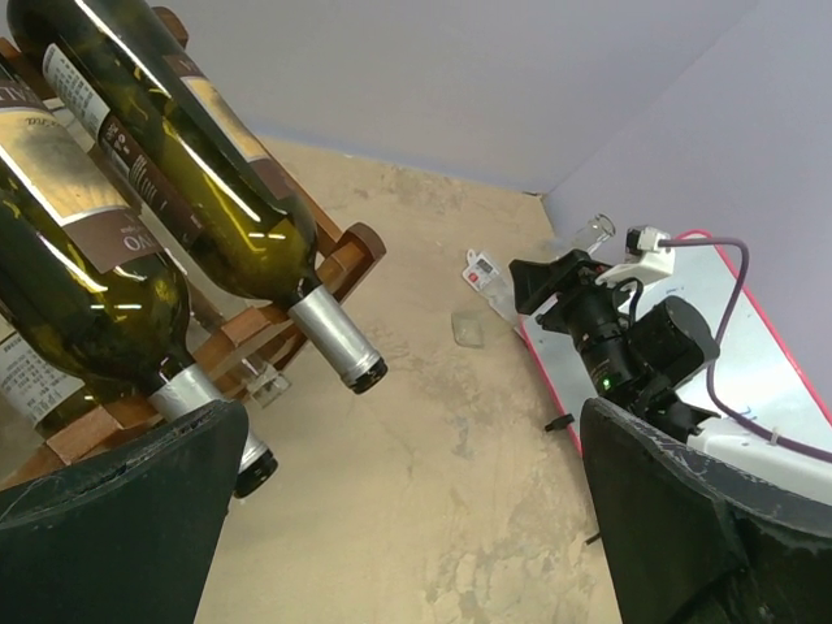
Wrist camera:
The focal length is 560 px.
To sit at the horizontal centre of the frame, the wine bottle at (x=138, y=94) should move right.
For the wine rack at (x=258, y=332) versus the wine bottle in the camera frame, the vertical direction is down.
From the camera's view, the wine rack at (x=258, y=332) is located, with respect to the hand, on the left.
